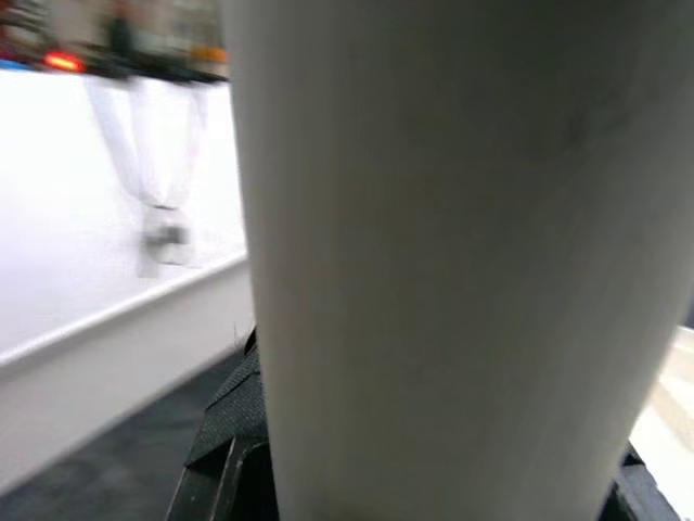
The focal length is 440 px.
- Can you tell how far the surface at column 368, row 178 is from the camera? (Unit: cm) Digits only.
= 4.7
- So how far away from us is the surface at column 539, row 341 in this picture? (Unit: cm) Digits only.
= 4.9
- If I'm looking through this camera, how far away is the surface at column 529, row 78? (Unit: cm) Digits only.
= 4.2
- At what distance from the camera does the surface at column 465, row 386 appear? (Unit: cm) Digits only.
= 5.2
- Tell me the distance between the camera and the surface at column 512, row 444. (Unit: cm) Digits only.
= 5.5
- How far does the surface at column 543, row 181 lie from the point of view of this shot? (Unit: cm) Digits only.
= 4.5
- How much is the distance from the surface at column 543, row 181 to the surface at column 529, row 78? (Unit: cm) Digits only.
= 1.0
